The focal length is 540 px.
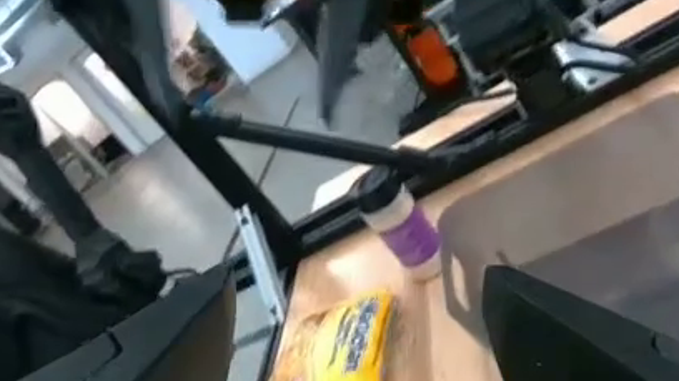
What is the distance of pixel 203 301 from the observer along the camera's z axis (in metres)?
0.085

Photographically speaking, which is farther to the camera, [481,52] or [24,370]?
[24,370]

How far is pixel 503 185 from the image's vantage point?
432mm

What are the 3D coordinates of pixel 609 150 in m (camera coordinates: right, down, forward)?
(0.200, -0.029, 0.411)

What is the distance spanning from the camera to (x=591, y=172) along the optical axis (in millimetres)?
422

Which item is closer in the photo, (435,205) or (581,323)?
(581,323)

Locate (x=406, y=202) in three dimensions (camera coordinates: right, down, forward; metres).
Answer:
(0.060, 0.011, 0.495)

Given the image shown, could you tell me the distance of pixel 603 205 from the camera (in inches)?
17.27

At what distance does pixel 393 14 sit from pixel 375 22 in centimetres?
3.1

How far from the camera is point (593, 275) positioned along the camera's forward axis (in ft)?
1.332

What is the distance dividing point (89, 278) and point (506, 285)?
2.477 ft

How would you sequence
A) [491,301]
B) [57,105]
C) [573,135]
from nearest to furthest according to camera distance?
[491,301]
[573,135]
[57,105]

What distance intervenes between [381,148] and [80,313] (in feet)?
2.514

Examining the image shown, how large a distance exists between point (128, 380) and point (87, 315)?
1127 millimetres

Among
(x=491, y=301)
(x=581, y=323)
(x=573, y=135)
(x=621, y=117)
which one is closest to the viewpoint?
(x=581, y=323)

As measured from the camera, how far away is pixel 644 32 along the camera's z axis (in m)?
0.596

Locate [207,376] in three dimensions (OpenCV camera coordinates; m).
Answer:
(-0.021, 0.030, 0.084)

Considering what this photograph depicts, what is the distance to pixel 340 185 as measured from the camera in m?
0.804

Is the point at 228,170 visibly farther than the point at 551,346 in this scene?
Yes

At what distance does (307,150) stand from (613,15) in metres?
1.825

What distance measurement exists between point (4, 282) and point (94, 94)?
4.254 meters

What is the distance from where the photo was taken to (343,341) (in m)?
0.465

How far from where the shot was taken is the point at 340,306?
51.3cm
